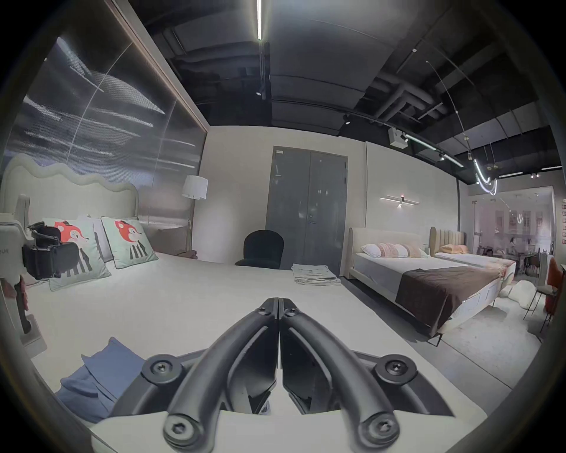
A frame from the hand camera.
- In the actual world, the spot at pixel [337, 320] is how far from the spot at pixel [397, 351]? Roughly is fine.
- about 0.3 metres
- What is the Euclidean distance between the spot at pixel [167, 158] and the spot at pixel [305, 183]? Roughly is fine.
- about 2.3 metres
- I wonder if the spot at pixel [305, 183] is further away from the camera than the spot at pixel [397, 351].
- yep
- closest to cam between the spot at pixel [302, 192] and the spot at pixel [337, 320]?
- the spot at pixel [337, 320]
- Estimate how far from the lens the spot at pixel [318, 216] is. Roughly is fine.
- about 2.9 metres
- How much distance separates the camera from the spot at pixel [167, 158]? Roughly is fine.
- about 1.8 metres
